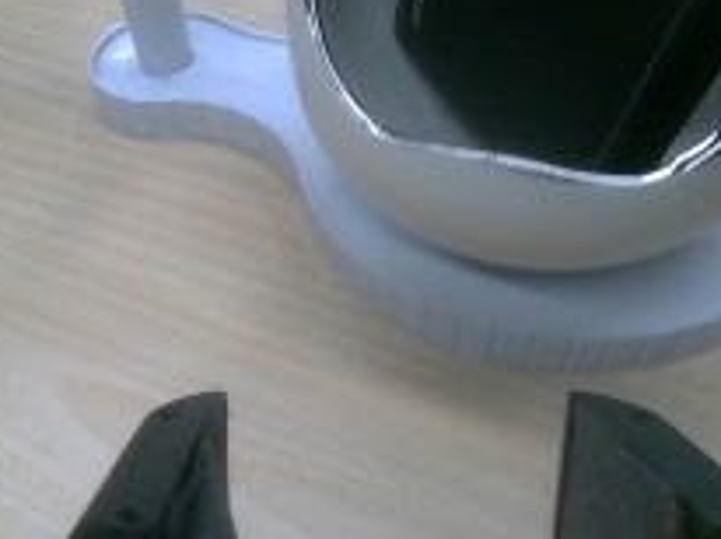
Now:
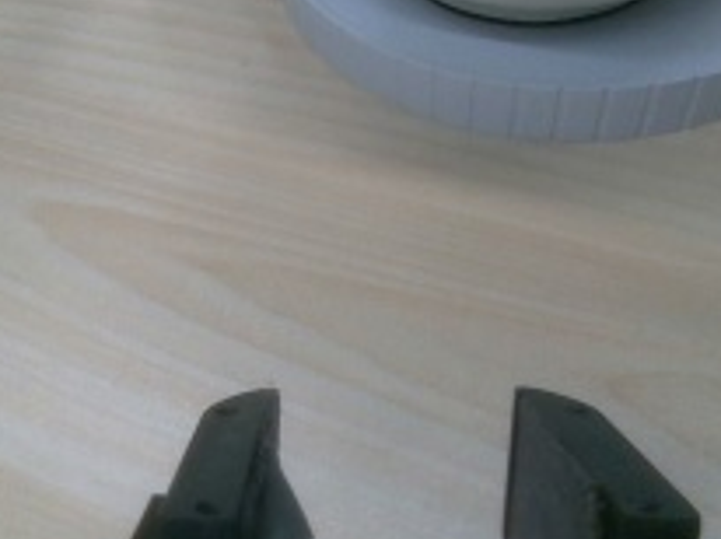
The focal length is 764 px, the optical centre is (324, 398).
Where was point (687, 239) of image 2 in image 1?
hidden
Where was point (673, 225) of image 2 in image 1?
hidden
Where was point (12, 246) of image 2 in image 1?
[41, 420]
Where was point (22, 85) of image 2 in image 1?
[62, 260]
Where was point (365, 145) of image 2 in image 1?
[361, 354]
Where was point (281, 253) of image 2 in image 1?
[280, 453]
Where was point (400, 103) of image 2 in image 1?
[395, 317]
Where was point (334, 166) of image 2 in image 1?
[332, 372]
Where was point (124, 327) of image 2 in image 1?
hidden
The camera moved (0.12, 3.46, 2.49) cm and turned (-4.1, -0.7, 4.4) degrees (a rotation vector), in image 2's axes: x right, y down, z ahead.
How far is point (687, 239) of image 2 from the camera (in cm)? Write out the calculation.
In image 1: hidden, so can't triangulate
Depth ≈ 16.6 cm
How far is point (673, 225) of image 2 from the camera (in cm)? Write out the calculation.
In image 1: hidden, so can't triangulate
Depth ≈ 16.8 cm
